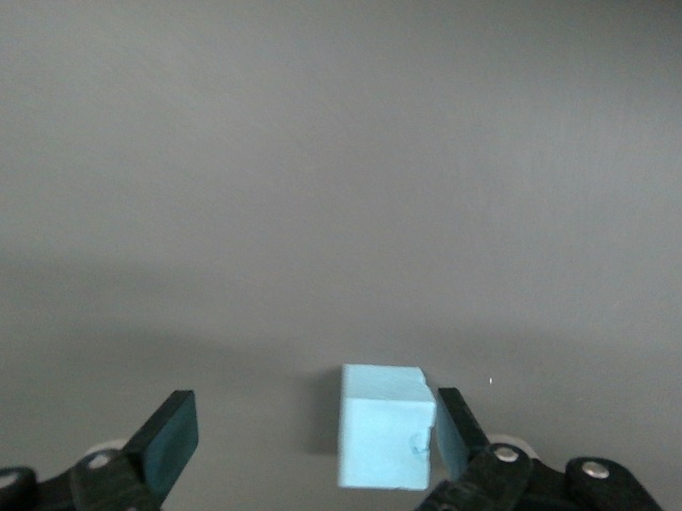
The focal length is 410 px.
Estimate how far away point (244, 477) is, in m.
0.332
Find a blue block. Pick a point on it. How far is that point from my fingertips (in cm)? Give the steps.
Where the fingertips would meet: at (318, 416), depth ≈ 16.4 cm
Blue block: at (386, 426), depth ≈ 25.9 cm
Ahead = object depth − fingertip depth = 25.9 − 16.4 = 9.5 cm
Right of the fingertips ≈ 3.7 cm
Down from the fingertips ≈ 4.3 cm
Total distance = √(ahead² + right² + down²) = √(9.5² + 3.7² + 4.3²) = 11.1 cm
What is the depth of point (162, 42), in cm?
29.4
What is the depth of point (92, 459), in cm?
10.4
